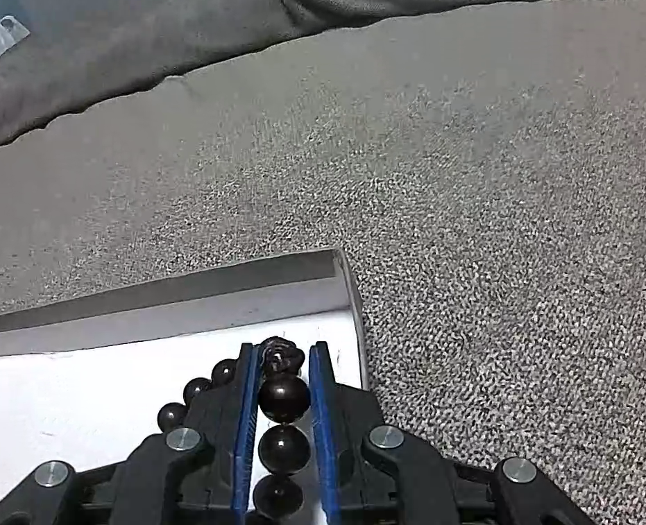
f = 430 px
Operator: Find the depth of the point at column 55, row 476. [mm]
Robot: 57 millimeters from the camera.
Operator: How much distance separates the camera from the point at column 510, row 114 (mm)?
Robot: It's about 267 millimeters away.
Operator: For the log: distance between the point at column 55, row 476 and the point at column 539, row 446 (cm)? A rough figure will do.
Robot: The distance is about 14 centimeters.
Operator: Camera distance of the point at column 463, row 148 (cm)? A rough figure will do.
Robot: About 25 centimeters from the camera.
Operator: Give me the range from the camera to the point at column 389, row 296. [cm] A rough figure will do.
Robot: About 19 centimeters from the camera.
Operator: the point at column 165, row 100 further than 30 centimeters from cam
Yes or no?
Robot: Yes.
